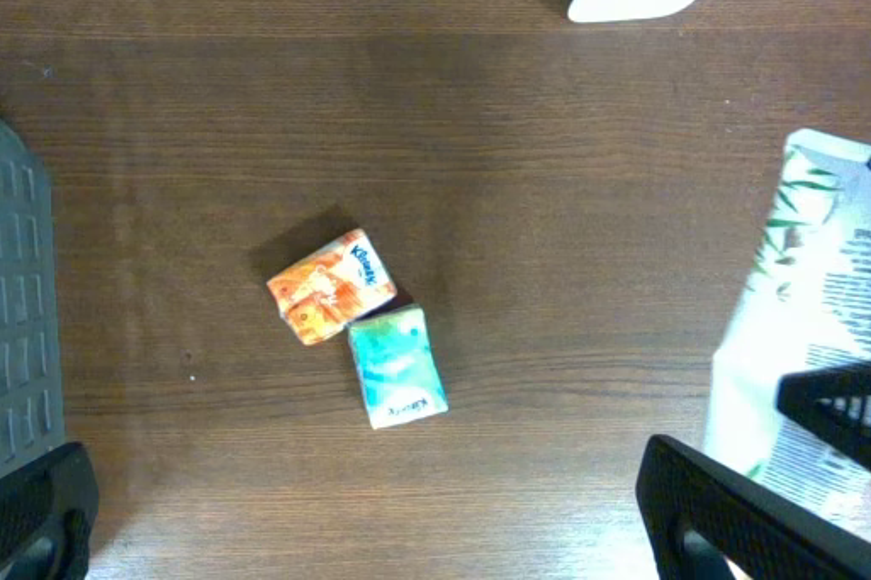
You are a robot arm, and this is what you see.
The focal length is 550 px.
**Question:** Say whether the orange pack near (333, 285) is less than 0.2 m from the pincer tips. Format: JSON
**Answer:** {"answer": false}

